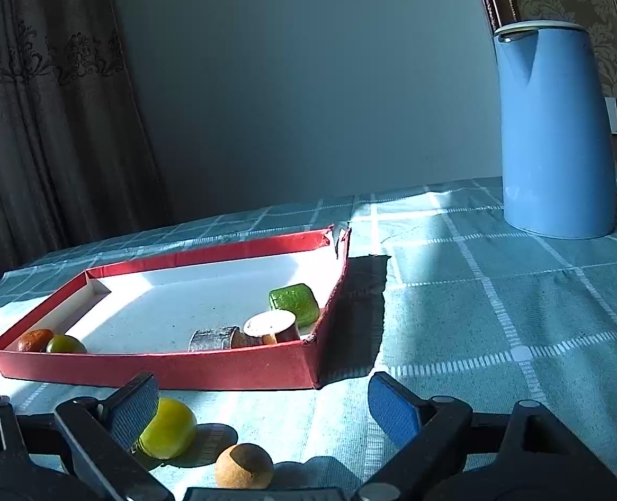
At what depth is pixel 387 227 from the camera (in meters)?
0.480

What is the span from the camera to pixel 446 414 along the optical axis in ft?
0.278

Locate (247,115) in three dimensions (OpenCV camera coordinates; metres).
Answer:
(-0.192, -0.443, 1.235)

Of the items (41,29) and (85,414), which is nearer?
(85,414)

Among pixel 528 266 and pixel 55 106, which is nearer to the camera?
pixel 528 266

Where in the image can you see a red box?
(163, 367)

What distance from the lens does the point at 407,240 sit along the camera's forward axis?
1.418ft

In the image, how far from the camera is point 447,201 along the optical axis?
555 millimetres

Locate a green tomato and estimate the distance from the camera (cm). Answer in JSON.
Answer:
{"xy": [167, 428], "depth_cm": 18.2}

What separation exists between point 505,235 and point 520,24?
23.7 cm

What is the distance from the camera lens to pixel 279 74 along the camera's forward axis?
114.9cm

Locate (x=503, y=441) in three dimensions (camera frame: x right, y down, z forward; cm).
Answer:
(4.3, 3.9, 7.0)

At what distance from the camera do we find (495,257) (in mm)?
350

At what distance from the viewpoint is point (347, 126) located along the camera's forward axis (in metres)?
1.135

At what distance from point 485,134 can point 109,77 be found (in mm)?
1307

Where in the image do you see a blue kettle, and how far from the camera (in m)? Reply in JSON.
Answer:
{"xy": [555, 130], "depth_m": 0.341}

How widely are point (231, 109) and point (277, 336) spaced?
1.166 meters

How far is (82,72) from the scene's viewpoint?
113.3 cm

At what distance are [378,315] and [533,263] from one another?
0.164 m

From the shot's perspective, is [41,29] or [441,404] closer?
[441,404]
